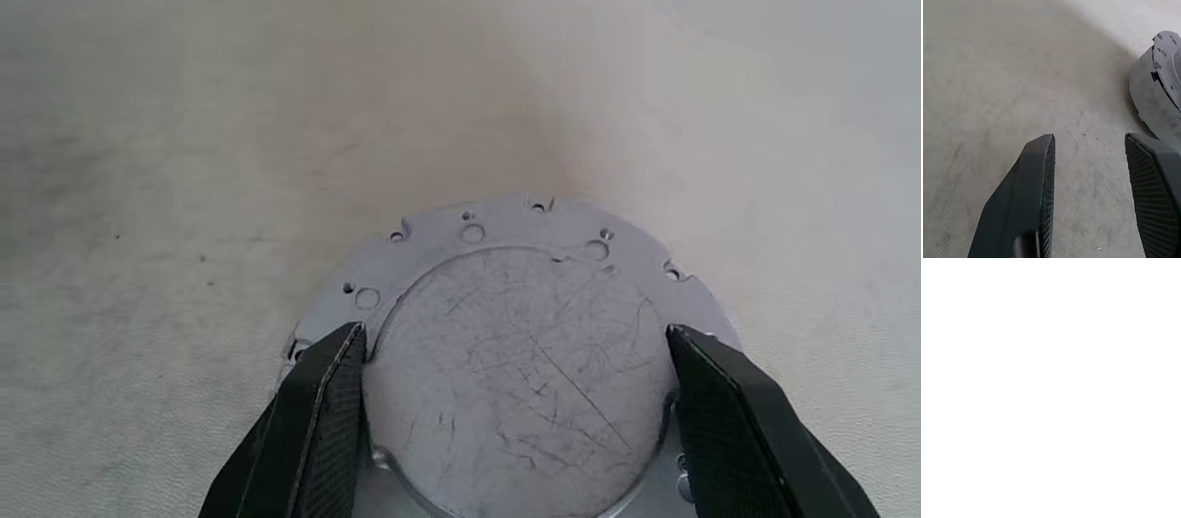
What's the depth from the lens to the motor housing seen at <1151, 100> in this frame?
It's roughly 182 mm from the lens.
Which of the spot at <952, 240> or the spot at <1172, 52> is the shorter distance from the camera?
That would be the spot at <952, 240>.
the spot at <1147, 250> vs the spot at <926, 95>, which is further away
The spot at <926, 95> sits farther back.
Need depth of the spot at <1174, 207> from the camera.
The spot at <1174, 207> sits about 65 mm away.
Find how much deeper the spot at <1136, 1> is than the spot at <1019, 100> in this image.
Depth difference is 172 mm.
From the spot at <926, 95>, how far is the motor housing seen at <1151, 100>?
Roughly 132 mm in a straight line.
